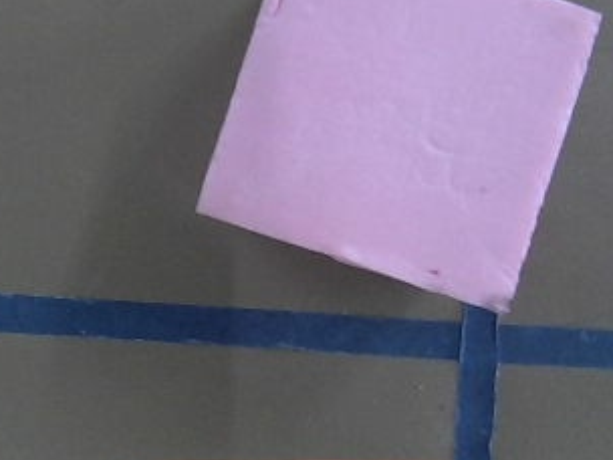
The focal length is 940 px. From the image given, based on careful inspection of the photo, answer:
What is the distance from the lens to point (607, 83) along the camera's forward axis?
241mm

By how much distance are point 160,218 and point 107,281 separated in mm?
21

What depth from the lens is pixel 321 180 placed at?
17.7 centimetres

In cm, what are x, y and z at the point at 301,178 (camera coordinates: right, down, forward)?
(-0.1, -1.0, 17.7)

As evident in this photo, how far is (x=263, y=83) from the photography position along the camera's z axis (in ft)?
0.57

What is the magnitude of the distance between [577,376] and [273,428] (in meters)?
0.08

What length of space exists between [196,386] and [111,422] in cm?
2.3

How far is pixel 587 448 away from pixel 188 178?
0.398 feet

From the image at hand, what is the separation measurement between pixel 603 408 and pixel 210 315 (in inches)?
4.00

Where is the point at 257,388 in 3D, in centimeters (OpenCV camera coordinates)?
(-1.3, 4.0, 23.9)

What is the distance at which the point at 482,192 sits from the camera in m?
0.18

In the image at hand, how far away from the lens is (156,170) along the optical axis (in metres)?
0.23

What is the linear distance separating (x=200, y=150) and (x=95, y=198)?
0.03 meters

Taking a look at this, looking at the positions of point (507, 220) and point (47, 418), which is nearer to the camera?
point (507, 220)

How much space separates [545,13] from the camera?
0.18 meters

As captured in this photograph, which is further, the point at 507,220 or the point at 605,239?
the point at 605,239

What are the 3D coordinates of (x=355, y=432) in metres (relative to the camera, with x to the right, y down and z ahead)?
(0.012, 0.051, 0.242)

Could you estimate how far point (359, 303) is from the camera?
0.786 feet

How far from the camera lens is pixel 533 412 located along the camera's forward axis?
0.24 metres

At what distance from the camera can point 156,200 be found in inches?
9.19

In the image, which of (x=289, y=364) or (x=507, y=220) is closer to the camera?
(x=507, y=220)
